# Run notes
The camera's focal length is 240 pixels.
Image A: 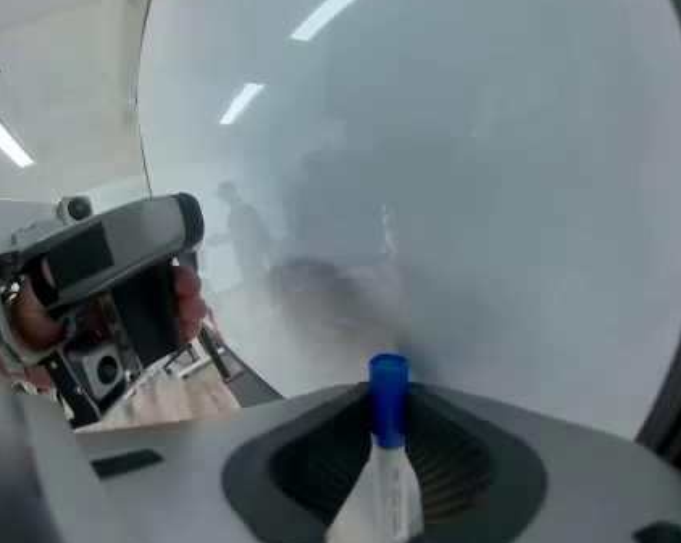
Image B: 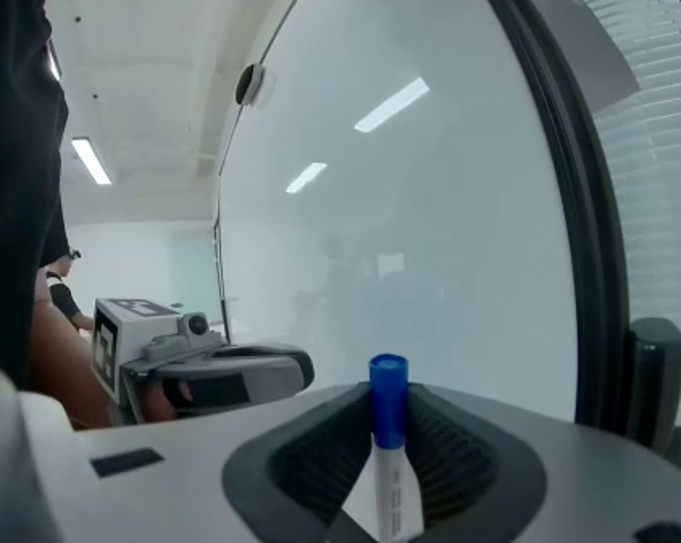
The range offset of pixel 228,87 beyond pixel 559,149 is 2357 mm.
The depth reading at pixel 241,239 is 646 mm.
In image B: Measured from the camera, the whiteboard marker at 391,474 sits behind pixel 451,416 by 33 mm.
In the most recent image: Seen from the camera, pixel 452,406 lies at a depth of 75 mm.
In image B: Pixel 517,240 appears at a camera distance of 94 mm.
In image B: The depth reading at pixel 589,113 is 54 mm.
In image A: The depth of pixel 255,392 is 391 mm.
